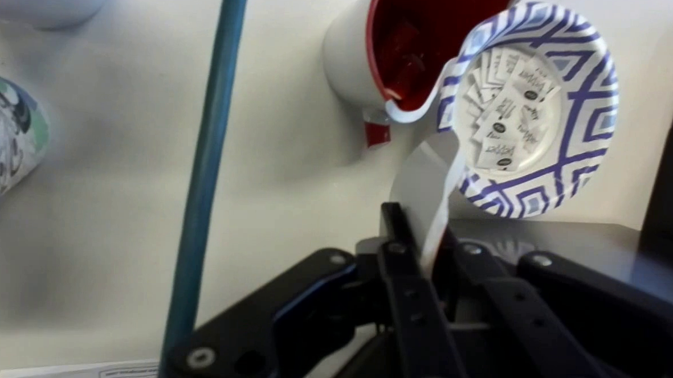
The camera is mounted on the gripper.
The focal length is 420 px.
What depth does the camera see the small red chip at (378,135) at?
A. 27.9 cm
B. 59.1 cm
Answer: A
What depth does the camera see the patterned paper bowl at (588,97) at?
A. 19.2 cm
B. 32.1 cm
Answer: B
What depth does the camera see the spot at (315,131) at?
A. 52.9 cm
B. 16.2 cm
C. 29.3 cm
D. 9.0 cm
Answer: C
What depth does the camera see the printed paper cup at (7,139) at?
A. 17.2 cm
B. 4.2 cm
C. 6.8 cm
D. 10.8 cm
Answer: A
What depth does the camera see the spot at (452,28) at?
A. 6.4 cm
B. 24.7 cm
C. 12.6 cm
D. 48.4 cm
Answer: B
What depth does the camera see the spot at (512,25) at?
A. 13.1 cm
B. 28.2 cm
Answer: B
